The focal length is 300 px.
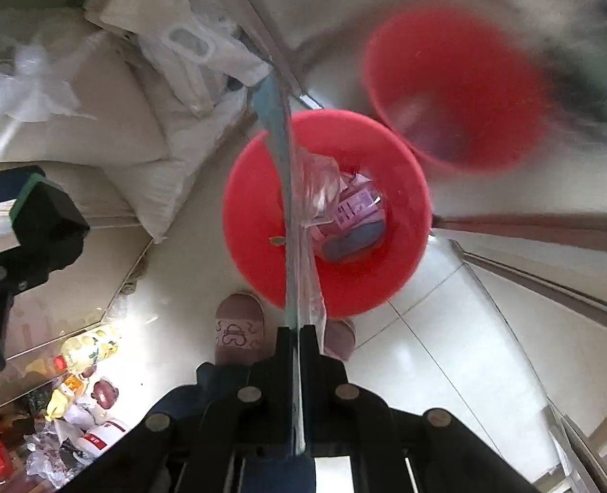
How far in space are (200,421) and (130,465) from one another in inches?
0.92

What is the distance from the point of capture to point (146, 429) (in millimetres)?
57

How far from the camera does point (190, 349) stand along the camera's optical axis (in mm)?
567

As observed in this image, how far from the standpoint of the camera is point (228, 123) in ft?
1.316

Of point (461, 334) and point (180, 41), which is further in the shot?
point (461, 334)

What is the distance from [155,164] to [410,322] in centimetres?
50.5

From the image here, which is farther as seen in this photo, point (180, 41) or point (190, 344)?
point (190, 344)

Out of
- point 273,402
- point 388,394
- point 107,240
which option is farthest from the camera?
point 388,394

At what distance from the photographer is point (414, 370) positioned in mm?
502

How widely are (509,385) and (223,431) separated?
65.3 centimetres

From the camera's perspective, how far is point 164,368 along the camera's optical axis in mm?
592

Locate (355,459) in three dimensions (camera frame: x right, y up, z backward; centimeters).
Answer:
(1.3, -5.0, -5.5)

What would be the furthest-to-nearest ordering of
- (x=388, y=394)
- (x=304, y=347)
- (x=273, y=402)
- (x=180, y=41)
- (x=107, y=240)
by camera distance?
1. (x=388, y=394)
2. (x=107, y=240)
3. (x=180, y=41)
4. (x=304, y=347)
5. (x=273, y=402)

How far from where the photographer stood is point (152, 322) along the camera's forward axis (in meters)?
0.590

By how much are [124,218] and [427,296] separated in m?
0.531

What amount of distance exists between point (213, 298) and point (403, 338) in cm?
37.5

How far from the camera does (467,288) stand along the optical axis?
471 mm

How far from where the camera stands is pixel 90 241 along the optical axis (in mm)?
346

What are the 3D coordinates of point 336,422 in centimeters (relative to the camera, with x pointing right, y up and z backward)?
(0.9, -4.8, -6.9)

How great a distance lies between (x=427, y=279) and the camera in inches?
19.29

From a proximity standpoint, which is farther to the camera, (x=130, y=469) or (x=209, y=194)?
(x=209, y=194)

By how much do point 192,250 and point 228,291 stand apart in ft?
0.356

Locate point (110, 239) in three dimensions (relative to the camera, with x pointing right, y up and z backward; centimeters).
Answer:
(-30.5, 1.4, -39.0)
